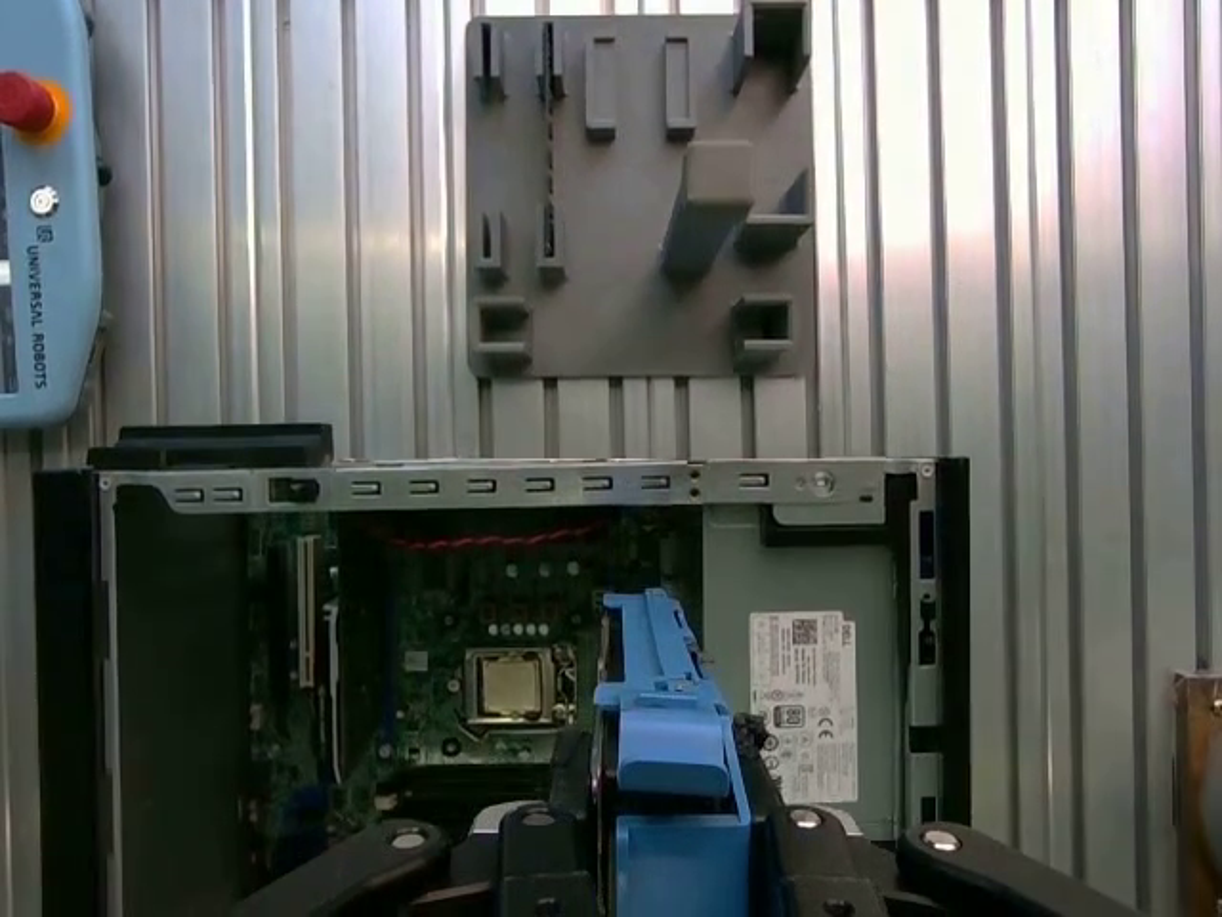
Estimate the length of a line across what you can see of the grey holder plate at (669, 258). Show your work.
Actual size ≈ 19.9 cm
Edge pixels: (468, 192), (810, 187)
Apparent size = sqrt((810 - 468)^2 + (192 - 187)^2) = 342 px
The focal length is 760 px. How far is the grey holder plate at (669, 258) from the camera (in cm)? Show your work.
Depth = focal length * actual size / apparent size = 760 * 19.9 / 342 = 44.2 cm
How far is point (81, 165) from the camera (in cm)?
41.5
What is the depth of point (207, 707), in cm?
39.0
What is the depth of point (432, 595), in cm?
44.3
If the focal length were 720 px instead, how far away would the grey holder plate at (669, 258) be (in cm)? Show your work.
Depth = focal length * actual size / apparent size = 720 * 19.9 / 342 = 41.9 cm
